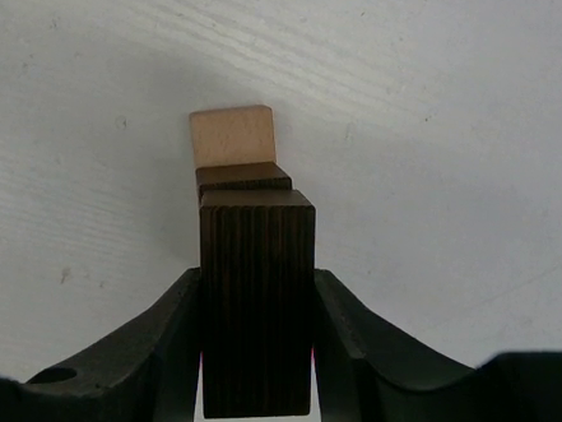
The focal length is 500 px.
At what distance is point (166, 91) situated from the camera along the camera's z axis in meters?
0.183

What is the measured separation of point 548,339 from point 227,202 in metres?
0.197

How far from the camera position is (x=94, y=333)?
0.667 feet

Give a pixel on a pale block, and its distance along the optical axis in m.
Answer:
(232, 135), 0.179 m

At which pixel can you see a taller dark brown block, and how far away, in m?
(255, 304), 0.132 m

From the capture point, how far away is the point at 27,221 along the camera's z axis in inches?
7.32

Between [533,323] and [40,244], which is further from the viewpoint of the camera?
[533,323]

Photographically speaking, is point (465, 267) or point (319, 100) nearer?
point (319, 100)

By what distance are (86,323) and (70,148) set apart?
0.234 ft

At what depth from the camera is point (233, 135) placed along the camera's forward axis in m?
0.179

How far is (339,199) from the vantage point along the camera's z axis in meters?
0.209

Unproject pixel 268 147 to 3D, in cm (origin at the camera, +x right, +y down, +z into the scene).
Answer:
(-0.5, -2.3, 18.2)

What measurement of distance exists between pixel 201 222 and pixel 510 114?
5.95 inches

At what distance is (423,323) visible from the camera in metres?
0.233

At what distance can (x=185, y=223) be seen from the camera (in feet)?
0.651

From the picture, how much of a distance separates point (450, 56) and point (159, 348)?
16.8cm

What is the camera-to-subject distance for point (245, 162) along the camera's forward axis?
182mm

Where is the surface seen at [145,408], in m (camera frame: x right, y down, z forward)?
(-0.020, 0.029, 0.072)
